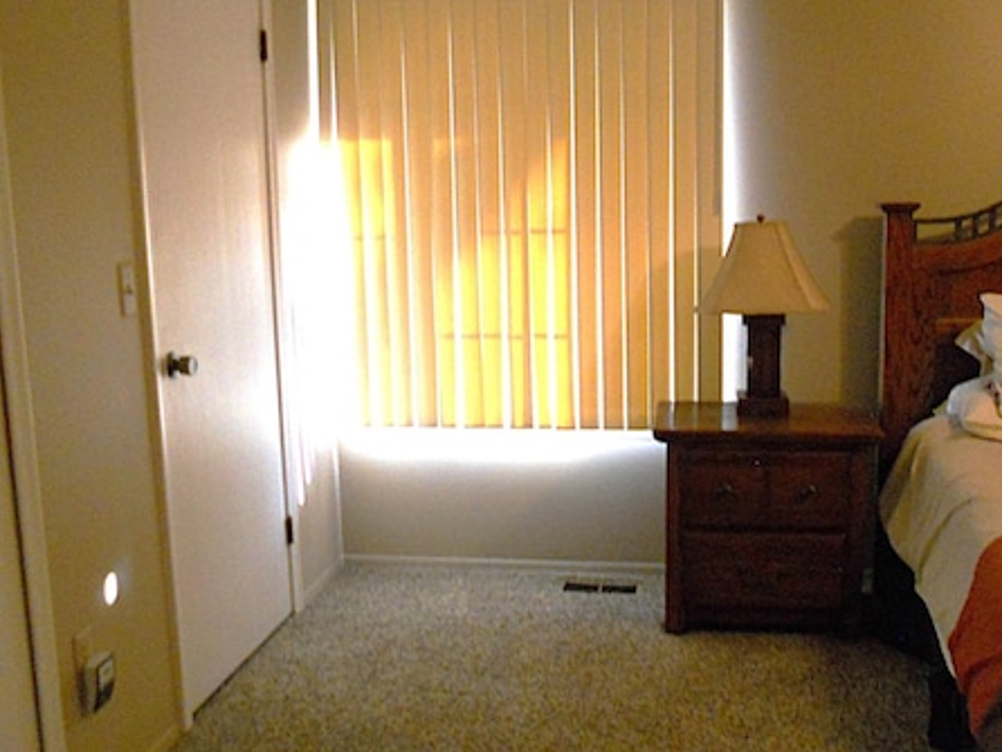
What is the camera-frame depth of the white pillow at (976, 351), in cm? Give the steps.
Opposite edges: (969, 323), (982, 376)
True size parallel to the image plane ≈ 17.1 cm
Size in the image = sqrt((982 - 969)^2 + (376 - 323)^2) = 55 px
Focal length ≈ 1010 px
Depth = focal length * true size / size in the image = 1010 * 17.1 / 55 = 314.0 cm
